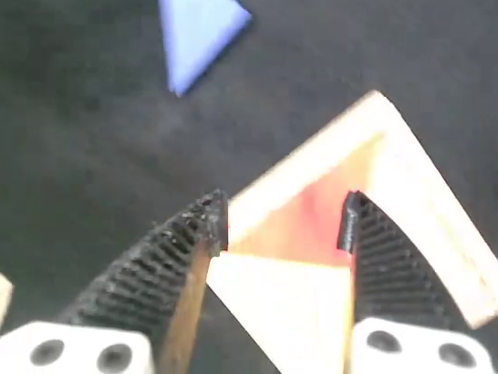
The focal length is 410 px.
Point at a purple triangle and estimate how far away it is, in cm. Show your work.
Location: (191, 13)
Edge pixels: (161, 17), (242, 7)
Span in the image = sqrt((242 - 161)^2 + (17 - 7)^2) = 82 px
Actual span ≈ 3.7 cm
Distance = focal length * actual span / span in the image = 410 * 3.7 / 82 = 18.5 cm
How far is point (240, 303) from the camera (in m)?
0.214
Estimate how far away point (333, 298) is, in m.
0.216
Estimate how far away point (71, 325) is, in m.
0.079
